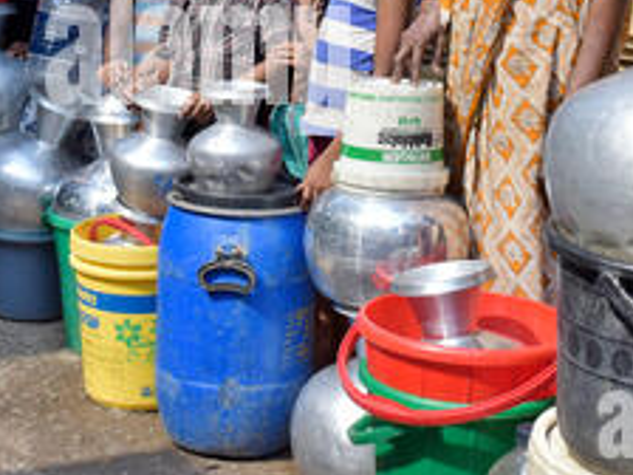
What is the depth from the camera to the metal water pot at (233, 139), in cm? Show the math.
Edges: (233, 82), (233, 198)
True span parallel to the image plane: about 30.9 cm
Span in the image = 198 - 82 = 116 px
Focal length: about 1250 px
Depth = focal length * true span / span in the image = 1250 * 30.9 / 116 = 333.0 cm
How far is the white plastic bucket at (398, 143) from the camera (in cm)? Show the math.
Edges: (391, 79), (391, 192)
True span parallel to the image plane: about 26.7 cm
Span in the image = 192 - 79 = 113 px
Depth = focal length * true span / span in the image = 1250 * 26.7 / 113 = 295.4 cm
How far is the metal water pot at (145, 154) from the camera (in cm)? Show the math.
Edges: (186, 89), (128, 212)
True span parallel to the image plane: about 40.1 cm
Span in the image = sqrt((186 - 128)^2 + (212 - 89)^2) = 136 px
Depth = focal length * true span / span in the image = 1250 * 40.1 / 136 = 368.6 cm
